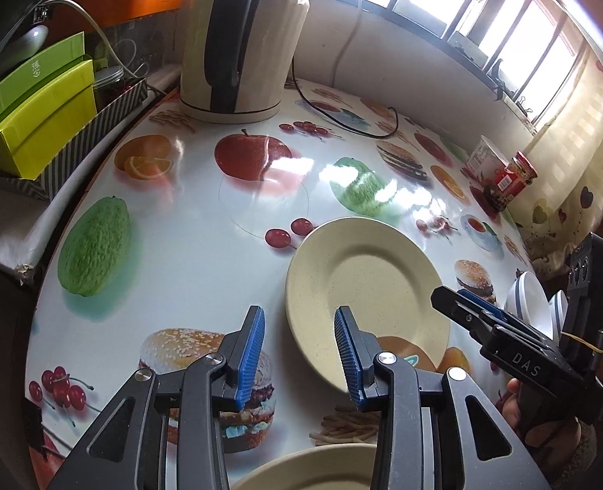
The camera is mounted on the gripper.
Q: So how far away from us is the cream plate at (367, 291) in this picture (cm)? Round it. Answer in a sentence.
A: From where the picture was taken, the cream plate at (367, 291) is about 18 cm away.
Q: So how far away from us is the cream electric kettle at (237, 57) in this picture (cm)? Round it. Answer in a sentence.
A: From where the picture was taken, the cream electric kettle at (237, 57) is about 15 cm away.
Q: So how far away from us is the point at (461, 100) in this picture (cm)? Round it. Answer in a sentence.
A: From where the picture was taken, the point at (461, 100) is about 41 cm away.
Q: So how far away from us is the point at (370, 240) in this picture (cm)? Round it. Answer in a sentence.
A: From where the picture was taken, the point at (370, 240) is about 20 cm away.
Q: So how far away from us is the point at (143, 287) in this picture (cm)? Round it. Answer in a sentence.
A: From where the picture was taken, the point at (143, 287) is about 14 cm away.
